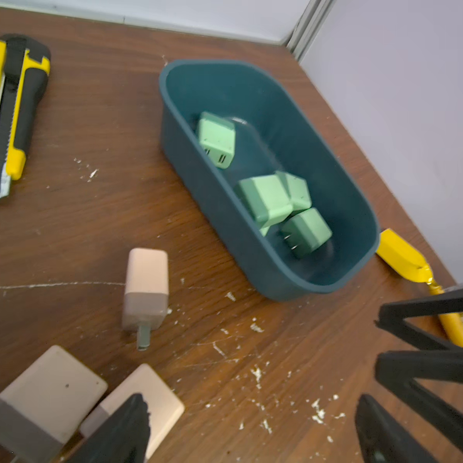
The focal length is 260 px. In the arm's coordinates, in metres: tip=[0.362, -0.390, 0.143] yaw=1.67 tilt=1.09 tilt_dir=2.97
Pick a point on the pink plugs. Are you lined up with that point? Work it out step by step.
Pink plugs: at (42, 401)
Spot straight below the gripper: (182, 410)
Offset right in the picture ≈ -0.076 m
Offset up in the picture ≈ 0.003 m
Picture right, in the arm's axes = (cos(yaw), sin(yaw)) = (cos(1.67), sin(1.67)) = (-0.099, 0.995)
Picture up, in the arm's axes = (-sin(yaw), cos(yaw)) = (-0.995, -0.099)
Move = offset right × picture right + offset up × picture up = -0.076 × (-0.099, 0.995) + 0.003 × (-0.995, -0.099) = (0.005, -0.076) m
New position = tip + move = (0.362, -0.390) + (0.005, -0.076) = (0.367, -0.466) m
Distance to move = √(0.005² + (-0.076)²) = 0.076 m
Lined up (within 0.02 m)? 0.076 ≥ 0.02, so no
